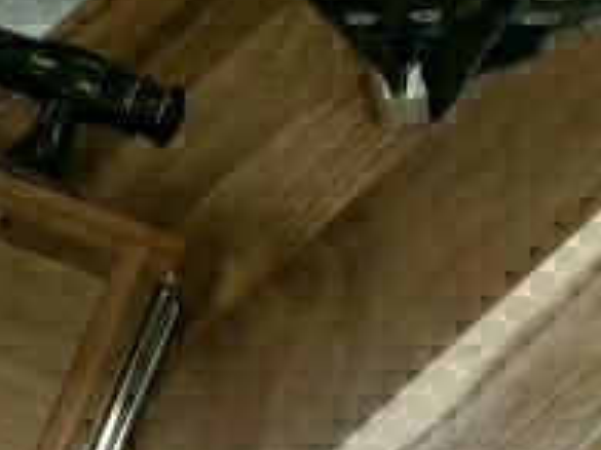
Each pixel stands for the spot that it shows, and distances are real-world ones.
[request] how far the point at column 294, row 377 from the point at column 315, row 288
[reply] approximately 3.9 centimetres
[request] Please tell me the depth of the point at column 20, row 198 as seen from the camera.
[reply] approximately 31.1 centimetres
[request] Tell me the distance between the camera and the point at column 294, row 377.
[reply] approximately 39.1 centimetres
